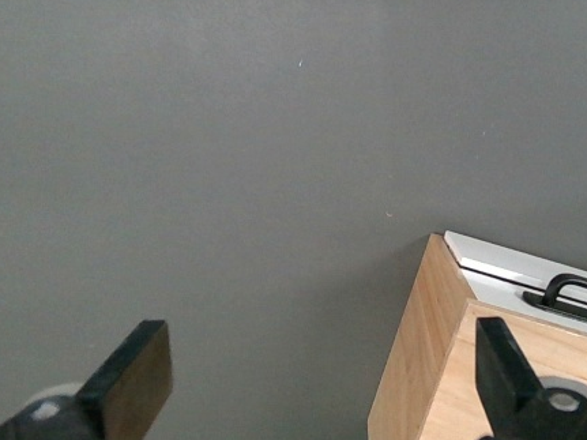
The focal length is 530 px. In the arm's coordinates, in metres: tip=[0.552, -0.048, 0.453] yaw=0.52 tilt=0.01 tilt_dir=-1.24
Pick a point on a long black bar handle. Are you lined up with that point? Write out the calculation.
Long black bar handle: pixel (561, 281)
Going straight down, the gripper lands at: (350, 170)
Offset right in the picture: about 0.192 m
Offset up in the picture: about -0.087 m
Picture right, in the arm's axes = (cos(yaw), sin(yaw)) = (cos(0.52), sin(0.52)) = (0.868, 0.497)
Picture up, in the arm's axes = (-sin(yaw), cos(yaw)) = (-0.497, 0.868)
Move = offset right * picture right + offset up * picture up = 0.192 * (0.868, 0.497) + (-0.087) * (-0.497, 0.868) = (0.210, 0.020) m
Target = tip + move = (0.552, -0.048) + (0.210, 0.020) = (0.762, -0.028) m
Length of the move = sqrt(0.210^2 + 0.020^2) = 0.211 m
Lined up (within 0.02 m)? 0.211 >= 0.02, so no
